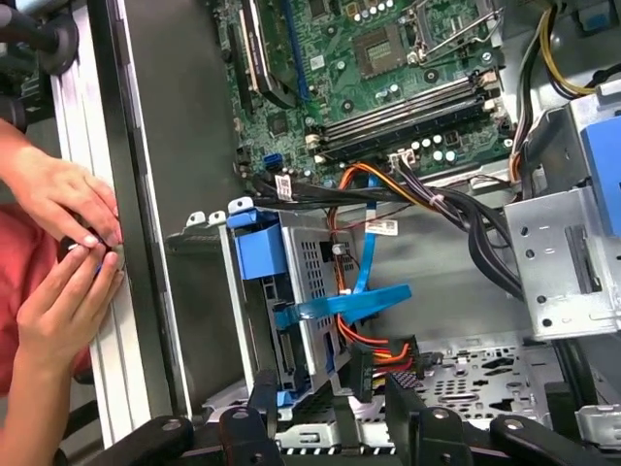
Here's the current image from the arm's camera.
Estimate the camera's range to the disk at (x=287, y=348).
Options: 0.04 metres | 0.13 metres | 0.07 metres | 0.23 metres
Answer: 0.23 metres
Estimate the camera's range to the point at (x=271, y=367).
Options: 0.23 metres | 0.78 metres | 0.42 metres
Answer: 0.23 metres
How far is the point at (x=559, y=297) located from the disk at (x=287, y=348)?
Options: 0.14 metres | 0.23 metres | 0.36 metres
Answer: 0.14 metres
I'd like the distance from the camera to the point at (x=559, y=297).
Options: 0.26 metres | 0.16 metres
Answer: 0.16 metres
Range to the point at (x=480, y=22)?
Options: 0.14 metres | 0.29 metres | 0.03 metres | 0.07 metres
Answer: 0.29 metres
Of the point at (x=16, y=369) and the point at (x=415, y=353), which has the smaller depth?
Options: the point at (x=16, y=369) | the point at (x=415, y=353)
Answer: the point at (x=415, y=353)
